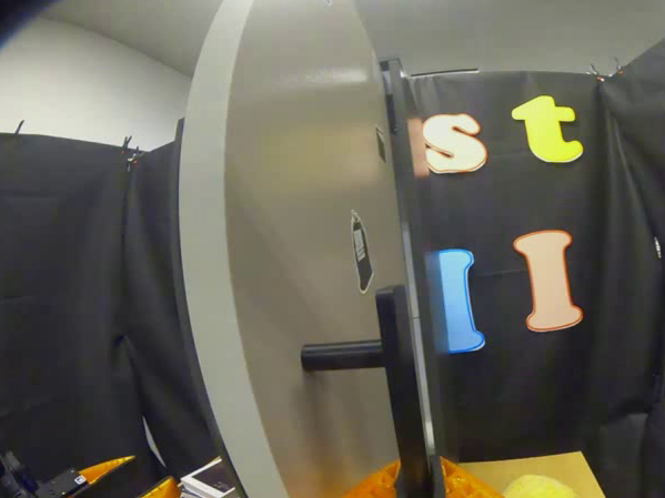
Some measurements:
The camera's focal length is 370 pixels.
Is the spot at x=658, y=146 at less than 100 centimetres from the camera? Format: JSON
Answer:
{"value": true}
Distance from camera: which is greater, the spot at x=229, y=72 or the spot at x=591, y=271? Format: JSON
Answer:
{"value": "spot at x=591, y=271"}
which is nearer, the spot at x=542, y=220 or the spot at x=395, y=304
Format: JSON
Answer:
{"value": "spot at x=395, y=304"}
The spot at x=511, y=246 further away than the spot at x=242, y=336? Format: JSON
Answer:
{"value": true}
